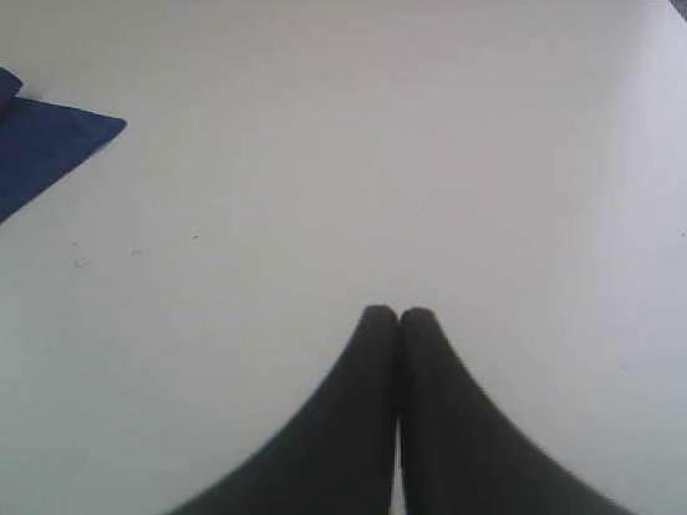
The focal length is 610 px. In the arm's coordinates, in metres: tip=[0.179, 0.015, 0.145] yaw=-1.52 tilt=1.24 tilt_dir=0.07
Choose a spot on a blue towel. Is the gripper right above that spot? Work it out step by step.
Blue towel: at (44, 143)
Where the gripper would land: below the image
Offset right in the image ~ -0.255 m
Offset up in the image ~ 0.290 m
Image right, in the arm's axes = (cos(yaw), sin(yaw)) = (cos(-1.52), sin(-1.52)) = (0.051, -0.999)
Image up, in the arm's axes = (-sin(yaw), cos(yaw)) = (0.999, 0.051)
Move = offset right * image right + offset up * image up = -0.255 * (0.051, -0.999) + 0.290 * (0.999, 0.051) = (0.277, 0.270) m
Target = tip + move = (0.179, 0.015) + (0.277, 0.270) = (0.456, 0.285) m
Length of the move = sqrt(0.277**2 + 0.270**2) = 0.387 m
Lined up (within 0.02 m)? 0.387 >= 0.02, so no
